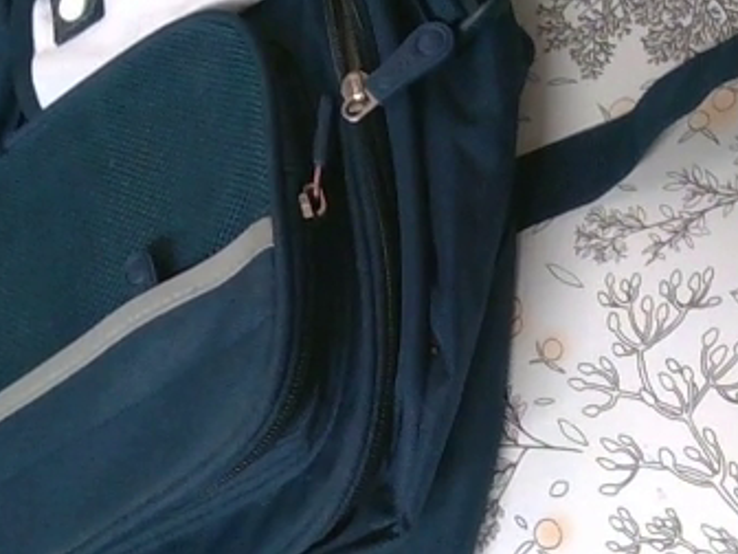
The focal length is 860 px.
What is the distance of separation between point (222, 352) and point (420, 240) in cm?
6.6

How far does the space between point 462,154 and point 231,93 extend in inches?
2.97

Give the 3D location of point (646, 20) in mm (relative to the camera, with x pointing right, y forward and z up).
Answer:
(85, 254, 78)

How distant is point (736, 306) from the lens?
0.738ft

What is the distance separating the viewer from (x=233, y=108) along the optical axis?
267 millimetres

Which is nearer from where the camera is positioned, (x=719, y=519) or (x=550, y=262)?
(x=719, y=519)

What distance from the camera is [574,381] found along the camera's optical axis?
0.252 m

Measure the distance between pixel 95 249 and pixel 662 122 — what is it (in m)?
0.185

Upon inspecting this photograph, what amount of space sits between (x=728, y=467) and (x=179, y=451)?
15.6 cm

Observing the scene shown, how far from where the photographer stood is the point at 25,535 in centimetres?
29.0

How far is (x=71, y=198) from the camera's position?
30.7 cm

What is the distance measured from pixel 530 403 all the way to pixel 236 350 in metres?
0.089

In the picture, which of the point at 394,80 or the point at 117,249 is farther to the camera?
the point at 117,249

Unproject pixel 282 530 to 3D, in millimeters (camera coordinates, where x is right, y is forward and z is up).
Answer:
(-23, 236, -69)

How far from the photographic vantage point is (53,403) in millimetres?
290

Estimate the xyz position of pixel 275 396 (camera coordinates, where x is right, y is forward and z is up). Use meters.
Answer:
(-0.025, 0.239, -0.033)

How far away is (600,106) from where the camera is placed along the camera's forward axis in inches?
10.22

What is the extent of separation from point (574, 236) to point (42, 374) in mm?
179

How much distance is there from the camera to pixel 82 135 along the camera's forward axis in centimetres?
31.0

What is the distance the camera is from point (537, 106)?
0.899 feet
